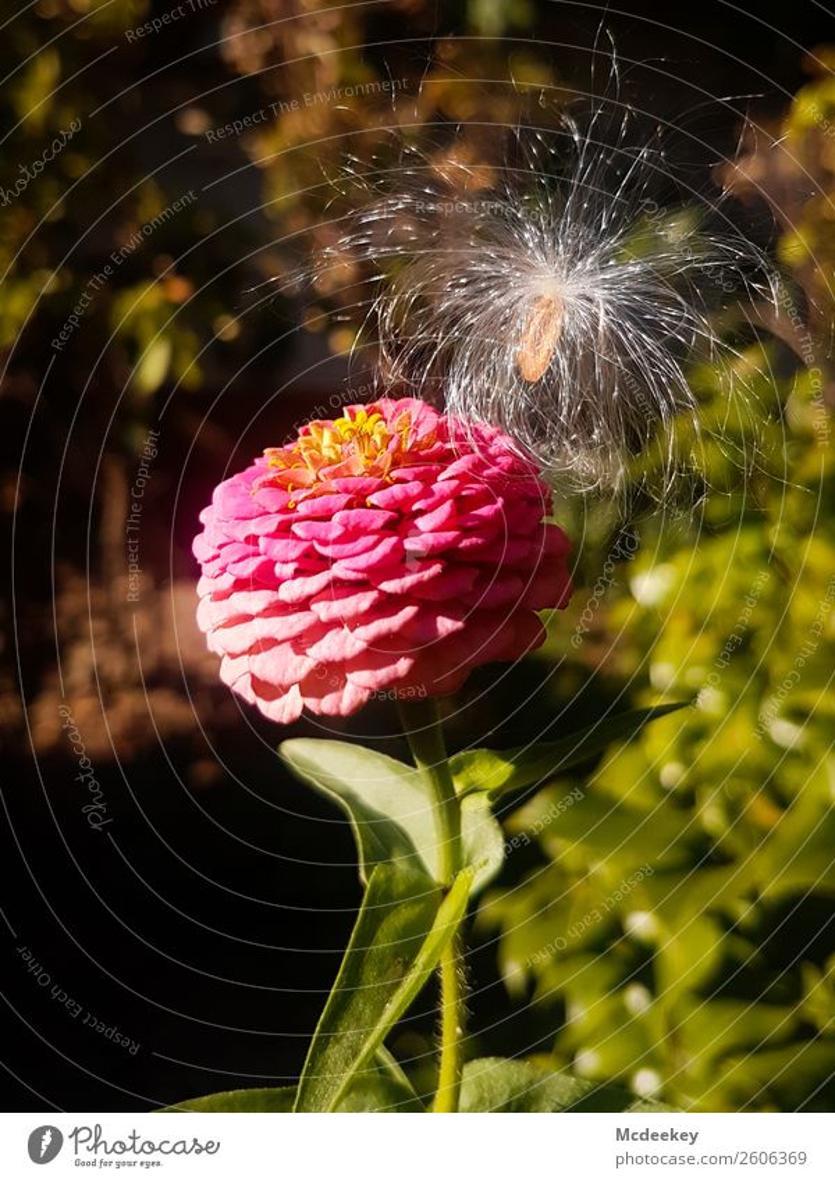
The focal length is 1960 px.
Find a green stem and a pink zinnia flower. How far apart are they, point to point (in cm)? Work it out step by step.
Green stem: at (450, 868), depth ~ 20.3 cm
Pink zinnia flower: at (377, 561), depth ~ 18.5 cm
Difference across the image ~ 3.2 cm
Depth difference = 20.3 - 18.5 = 1.8 cm
Total distance = sqrt(difference across the image**2 + depth difference**2) = sqrt(3.2**2 + 1.8**2) = 3.7 cm
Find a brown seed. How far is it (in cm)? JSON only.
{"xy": [539, 337], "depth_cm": 22.4}
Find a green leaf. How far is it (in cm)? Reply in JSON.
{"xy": [355, 1096], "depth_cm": 21.5}
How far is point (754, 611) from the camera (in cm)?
23.3
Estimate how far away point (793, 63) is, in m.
0.233
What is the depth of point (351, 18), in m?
0.236
